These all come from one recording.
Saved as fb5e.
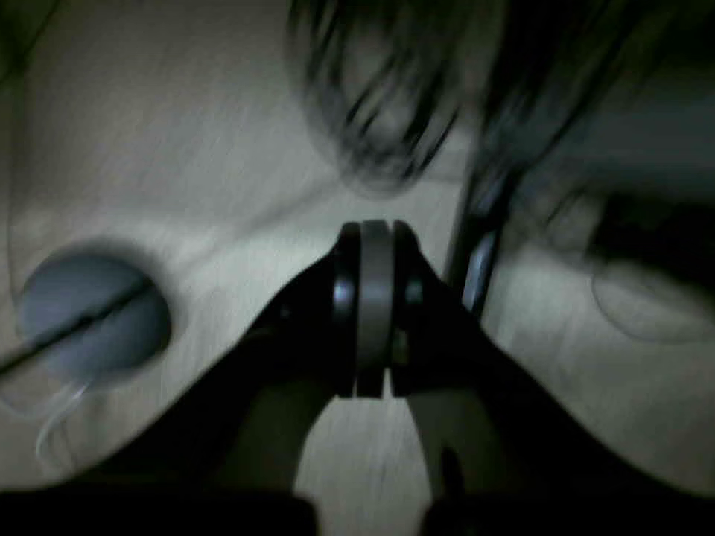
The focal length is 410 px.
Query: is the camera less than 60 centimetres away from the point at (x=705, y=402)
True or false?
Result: true
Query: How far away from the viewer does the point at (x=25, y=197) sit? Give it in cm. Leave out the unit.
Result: 24.9
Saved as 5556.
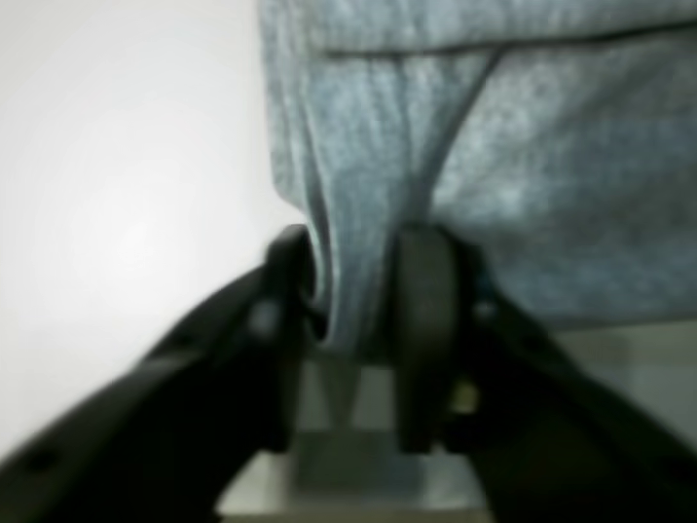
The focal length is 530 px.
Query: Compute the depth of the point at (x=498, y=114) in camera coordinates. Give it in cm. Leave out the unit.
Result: 10.8
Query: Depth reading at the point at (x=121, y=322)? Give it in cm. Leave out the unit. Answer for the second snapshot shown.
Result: 12.7
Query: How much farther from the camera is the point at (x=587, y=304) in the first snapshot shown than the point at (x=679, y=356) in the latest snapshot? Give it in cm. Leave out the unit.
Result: 11.6
